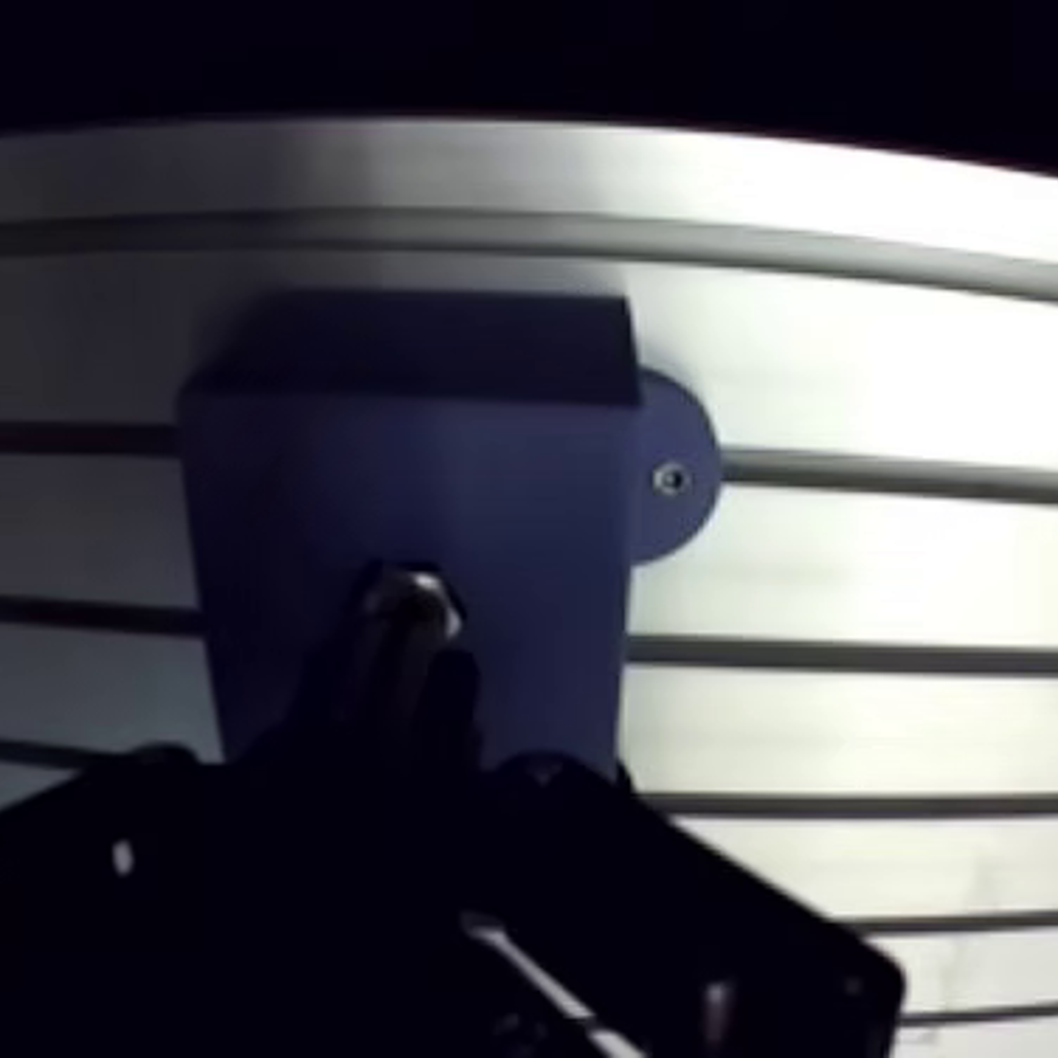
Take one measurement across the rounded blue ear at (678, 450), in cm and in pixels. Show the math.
Actual size ≈ 3.8 cm
Endpoints: (674, 551), (681, 383)
Apparent size = √((681 − 674)² + (551 − 383)²) = 168 px
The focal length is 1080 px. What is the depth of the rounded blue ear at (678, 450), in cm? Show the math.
Distance = focal length × actual size / apparent size = 1080 × 3.8 / 168 = 24.4 cm
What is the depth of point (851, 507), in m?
0.247
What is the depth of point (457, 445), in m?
0.165
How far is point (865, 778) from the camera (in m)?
0.285
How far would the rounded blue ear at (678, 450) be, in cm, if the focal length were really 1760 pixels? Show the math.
Distance = focal length × actual size / apparent size = 1760 × 3.8 / 168 = 39.8 cm
